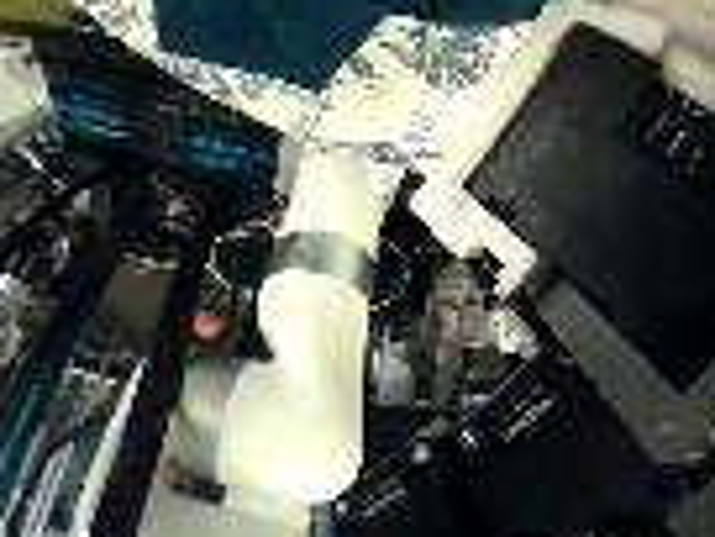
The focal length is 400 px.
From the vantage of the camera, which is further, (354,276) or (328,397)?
(354,276)

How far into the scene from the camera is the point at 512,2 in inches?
8.28

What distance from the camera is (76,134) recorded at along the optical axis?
0.450m

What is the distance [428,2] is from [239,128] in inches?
10.55

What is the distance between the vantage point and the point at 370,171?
1.366 feet

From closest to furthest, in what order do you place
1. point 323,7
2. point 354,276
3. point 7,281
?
point 323,7, point 354,276, point 7,281

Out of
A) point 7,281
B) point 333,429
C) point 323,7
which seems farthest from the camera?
point 7,281

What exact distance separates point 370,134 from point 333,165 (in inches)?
3.13

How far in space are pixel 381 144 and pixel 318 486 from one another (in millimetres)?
273

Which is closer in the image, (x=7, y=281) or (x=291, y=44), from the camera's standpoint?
(x=291, y=44)

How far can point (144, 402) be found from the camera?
227 millimetres

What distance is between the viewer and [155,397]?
23.2cm

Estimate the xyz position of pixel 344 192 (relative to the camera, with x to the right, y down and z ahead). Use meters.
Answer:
(-0.012, -0.072, 0.378)

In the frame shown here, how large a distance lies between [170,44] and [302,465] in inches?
11.69

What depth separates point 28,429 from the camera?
1.605 ft

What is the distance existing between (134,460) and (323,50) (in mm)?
288

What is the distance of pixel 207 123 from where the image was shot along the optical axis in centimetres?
41.5

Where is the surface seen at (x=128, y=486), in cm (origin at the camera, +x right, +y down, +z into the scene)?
(-12.1, 12.7, 19.1)

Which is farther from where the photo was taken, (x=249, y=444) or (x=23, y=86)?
(x=23, y=86)

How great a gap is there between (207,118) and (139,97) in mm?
90

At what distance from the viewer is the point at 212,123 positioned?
41.6 cm

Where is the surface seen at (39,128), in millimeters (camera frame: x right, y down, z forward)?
(-427, -168, 412)

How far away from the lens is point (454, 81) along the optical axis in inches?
11.00
